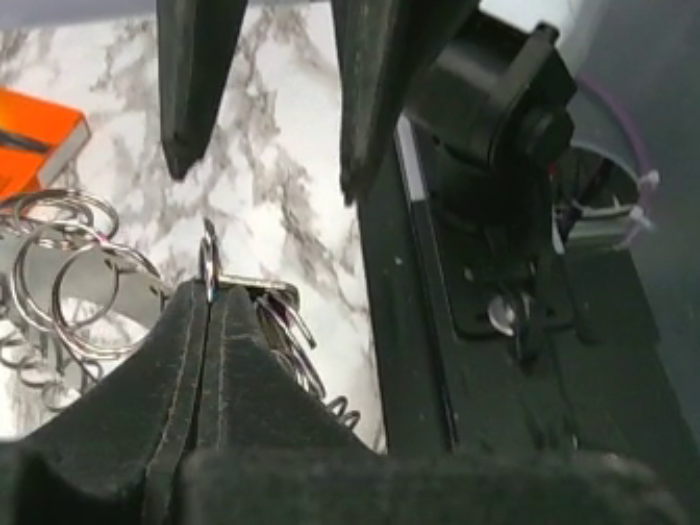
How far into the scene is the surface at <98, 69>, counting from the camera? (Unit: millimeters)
Somewhere near 648 mm.
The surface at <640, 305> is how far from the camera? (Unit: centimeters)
Around 51 cm.
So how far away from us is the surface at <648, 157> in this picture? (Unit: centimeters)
Somewhere near 58 cm.
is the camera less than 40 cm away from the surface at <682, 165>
no
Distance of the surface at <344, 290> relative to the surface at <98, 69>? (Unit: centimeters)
The distance is about 30 cm.
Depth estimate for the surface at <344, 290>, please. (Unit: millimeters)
It's 517 mm away.
